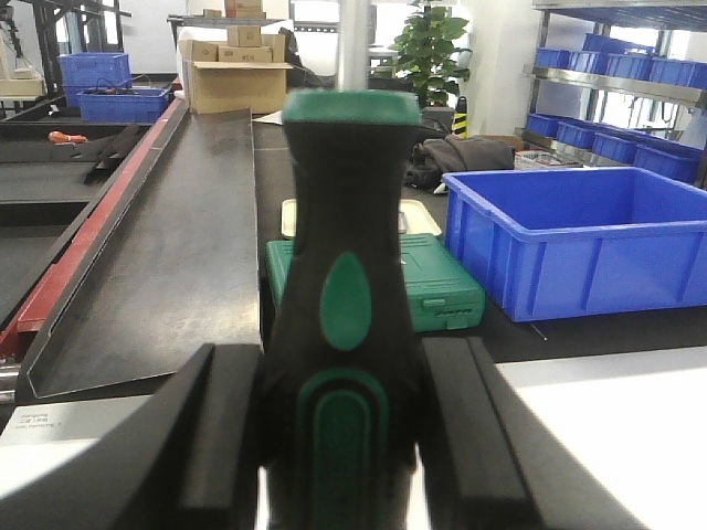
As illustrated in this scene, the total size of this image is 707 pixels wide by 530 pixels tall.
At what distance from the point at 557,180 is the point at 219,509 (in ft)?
4.035

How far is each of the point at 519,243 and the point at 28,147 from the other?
7.140 ft

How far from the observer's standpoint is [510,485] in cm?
7.2

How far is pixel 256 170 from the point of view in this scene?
1.754 meters

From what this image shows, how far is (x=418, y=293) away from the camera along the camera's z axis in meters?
0.867

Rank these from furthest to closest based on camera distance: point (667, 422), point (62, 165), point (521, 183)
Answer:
point (62, 165)
point (521, 183)
point (667, 422)

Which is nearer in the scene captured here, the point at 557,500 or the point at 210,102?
the point at 557,500

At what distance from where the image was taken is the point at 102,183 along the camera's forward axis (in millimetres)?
1897

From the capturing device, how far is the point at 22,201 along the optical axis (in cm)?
151.6

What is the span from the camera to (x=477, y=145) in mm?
1628

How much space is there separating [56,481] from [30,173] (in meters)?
2.232

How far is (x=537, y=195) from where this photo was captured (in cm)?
119.5

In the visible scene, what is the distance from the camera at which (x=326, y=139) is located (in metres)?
0.097

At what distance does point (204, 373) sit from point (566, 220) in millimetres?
1247

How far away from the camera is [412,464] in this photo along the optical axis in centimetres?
10.6

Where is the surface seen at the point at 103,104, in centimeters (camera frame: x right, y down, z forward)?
(-122.3, -70.6, 279.5)

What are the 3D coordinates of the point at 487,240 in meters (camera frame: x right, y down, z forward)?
(0.258, -0.004, 0.977)

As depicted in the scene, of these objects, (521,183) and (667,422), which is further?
(521,183)

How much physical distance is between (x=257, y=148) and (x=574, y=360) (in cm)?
142.4

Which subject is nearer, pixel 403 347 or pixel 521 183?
pixel 403 347

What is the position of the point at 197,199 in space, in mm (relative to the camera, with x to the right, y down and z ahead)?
(-374, -111, 1397)

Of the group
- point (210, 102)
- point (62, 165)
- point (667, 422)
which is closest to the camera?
point (667, 422)

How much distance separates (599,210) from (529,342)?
0.496 metres
